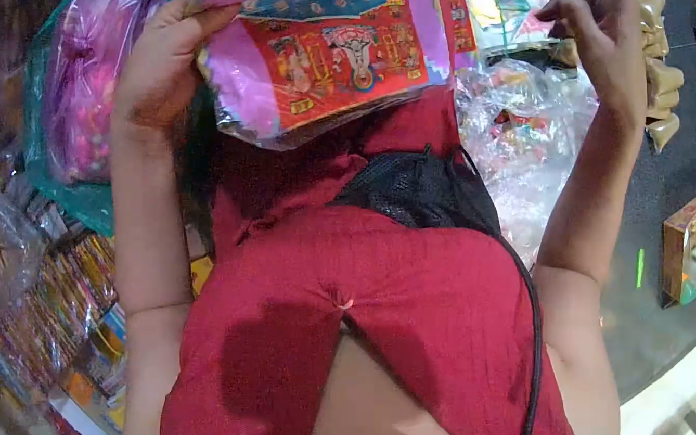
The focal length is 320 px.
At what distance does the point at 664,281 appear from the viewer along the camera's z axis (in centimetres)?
77.0

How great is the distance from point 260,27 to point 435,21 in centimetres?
21.2

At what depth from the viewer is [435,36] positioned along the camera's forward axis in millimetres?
316

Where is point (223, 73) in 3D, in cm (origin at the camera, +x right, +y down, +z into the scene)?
(-8.8, -10.0, 19.6)

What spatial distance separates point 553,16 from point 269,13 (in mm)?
226

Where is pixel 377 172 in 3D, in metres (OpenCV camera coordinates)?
(0.032, -0.049, 0.346)

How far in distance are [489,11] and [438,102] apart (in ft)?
1.536

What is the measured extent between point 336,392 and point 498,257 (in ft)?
0.455

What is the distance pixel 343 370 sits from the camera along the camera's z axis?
0.513ft

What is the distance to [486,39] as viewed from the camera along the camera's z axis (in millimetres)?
588

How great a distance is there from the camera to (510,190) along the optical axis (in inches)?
19.54

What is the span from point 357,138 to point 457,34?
446mm

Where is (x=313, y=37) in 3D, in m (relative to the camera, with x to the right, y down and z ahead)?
(-0.030, -0.144, 0.228)

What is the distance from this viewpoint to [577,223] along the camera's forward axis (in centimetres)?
25.7

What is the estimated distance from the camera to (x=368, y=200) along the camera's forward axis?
0.329 m

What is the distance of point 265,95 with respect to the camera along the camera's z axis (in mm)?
211

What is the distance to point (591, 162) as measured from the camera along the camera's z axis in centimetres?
22.9
